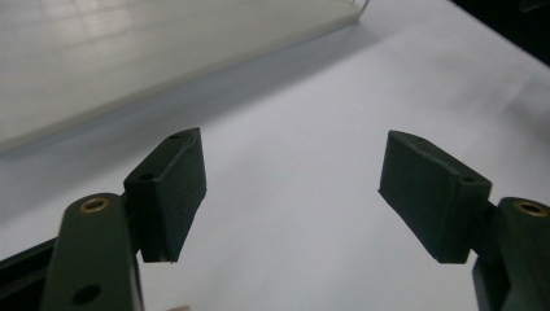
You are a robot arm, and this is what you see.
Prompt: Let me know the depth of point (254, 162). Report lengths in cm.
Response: 22.3 centimeters

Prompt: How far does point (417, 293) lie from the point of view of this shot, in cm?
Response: 19.7 centimeters

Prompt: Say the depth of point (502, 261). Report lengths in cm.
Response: 6.4 centimeters

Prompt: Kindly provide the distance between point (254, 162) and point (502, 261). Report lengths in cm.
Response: 17.4 centimeters

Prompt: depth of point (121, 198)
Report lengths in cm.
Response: 7.3 centimeters

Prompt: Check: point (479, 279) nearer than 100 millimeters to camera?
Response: yes

